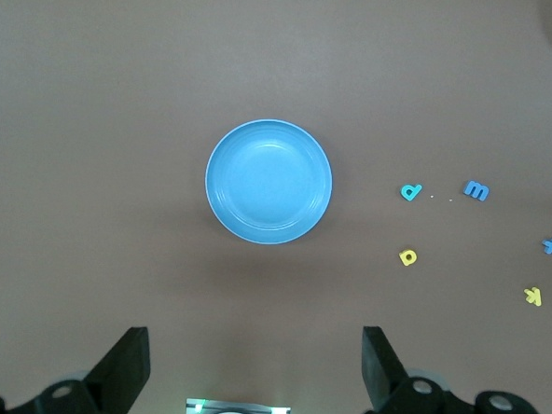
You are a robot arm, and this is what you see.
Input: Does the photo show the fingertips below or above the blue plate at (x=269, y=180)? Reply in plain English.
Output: The fingertips appear below the blue plate at (x=269, y=180) in the photo.
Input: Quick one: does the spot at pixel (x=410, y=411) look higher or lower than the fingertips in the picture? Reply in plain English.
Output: The spot at pixel (x=410, y=411) is lower in the picture.
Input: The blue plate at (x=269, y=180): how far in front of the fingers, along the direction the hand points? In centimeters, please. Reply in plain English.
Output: To be level with the blue plate at (x=269, y=180), the gripper must still advance 42.4 centimeters.
